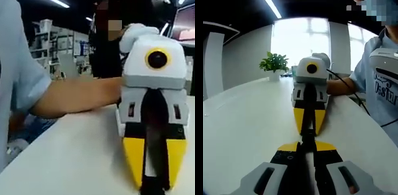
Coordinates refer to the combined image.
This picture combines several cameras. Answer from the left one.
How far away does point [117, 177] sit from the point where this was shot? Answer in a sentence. Looking through the camera, point [117, 177] is about 0.149 metres away.
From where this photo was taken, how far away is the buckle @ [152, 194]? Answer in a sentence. The depth at the buckle @ [152, 194] is 0.113 metres.
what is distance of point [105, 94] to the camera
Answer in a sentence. Seen from the camera, point [105, 94] lies at a depth of 0.334 metres.
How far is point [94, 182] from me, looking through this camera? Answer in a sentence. Point [94, 182] is at a depth of 0.145 metres.
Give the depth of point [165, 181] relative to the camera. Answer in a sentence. The range from the camera to point [165, 181] is 0.124 metres.
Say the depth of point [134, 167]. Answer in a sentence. In camera coordinates, point [134, 167] has a depth of 0.136 metres.
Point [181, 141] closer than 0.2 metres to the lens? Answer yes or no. yes
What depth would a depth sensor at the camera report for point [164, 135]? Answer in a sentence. Point [164, 135] sits 0.155 metres from the camera.
